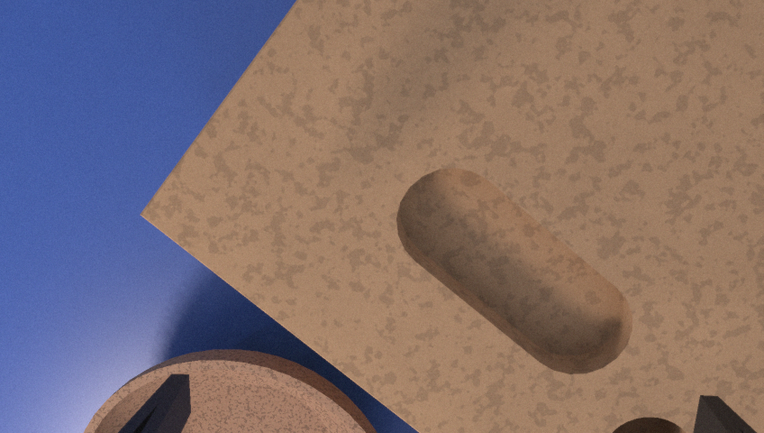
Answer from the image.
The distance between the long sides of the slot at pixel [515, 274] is 2.3 cm.
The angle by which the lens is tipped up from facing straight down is 17 deg.
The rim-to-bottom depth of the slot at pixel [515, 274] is 0.9 cm.
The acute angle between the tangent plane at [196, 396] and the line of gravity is 57 deg.
